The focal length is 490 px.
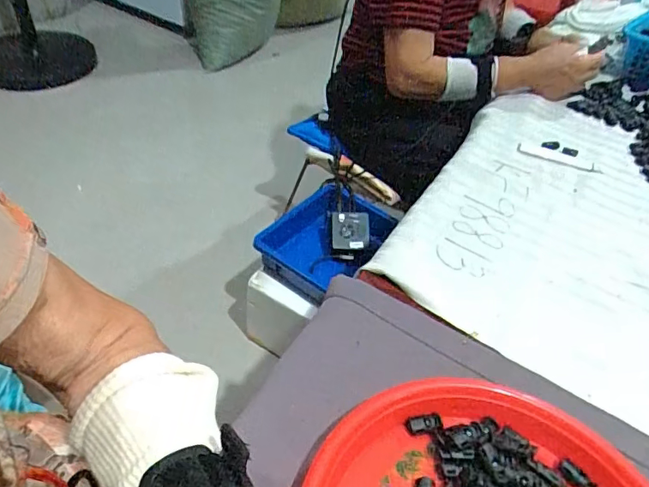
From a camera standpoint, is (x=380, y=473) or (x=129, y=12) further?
(x=129, y=12)

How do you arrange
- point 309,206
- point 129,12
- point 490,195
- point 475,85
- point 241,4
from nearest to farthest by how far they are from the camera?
1. point 490,195
2. point 475,85
3. point 309,206
4. point 241,4
5. point 129,12

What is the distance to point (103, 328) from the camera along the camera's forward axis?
277 mm

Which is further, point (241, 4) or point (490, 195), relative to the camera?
point (241, 4)

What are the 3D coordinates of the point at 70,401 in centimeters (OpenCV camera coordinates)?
(-14.3, 8.9, 26.6)

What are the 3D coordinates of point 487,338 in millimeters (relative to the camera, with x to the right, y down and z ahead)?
(150, 88, 465)

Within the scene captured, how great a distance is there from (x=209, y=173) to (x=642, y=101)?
3.840 ft

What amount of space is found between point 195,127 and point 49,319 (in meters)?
1.483

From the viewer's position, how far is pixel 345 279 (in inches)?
19.44

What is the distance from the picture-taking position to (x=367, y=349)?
45.3 centimetres

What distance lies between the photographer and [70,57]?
170.8 cm

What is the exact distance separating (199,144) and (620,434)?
1466 millimetres

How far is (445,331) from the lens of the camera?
0.467 metres

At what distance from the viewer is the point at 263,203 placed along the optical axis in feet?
4.464

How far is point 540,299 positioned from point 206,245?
94.8 cm

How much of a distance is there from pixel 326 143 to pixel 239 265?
0.347 meters

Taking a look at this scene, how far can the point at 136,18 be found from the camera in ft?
6.973

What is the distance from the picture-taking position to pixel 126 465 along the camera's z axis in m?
0.234

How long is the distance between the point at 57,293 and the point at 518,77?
32.29 inches

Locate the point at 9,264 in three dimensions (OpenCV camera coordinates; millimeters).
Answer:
(-139, 9, 207)

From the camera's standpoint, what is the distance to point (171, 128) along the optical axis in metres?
1.597

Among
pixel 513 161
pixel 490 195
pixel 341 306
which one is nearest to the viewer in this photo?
pixel 341 306

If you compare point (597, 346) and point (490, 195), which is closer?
point (597, 346)
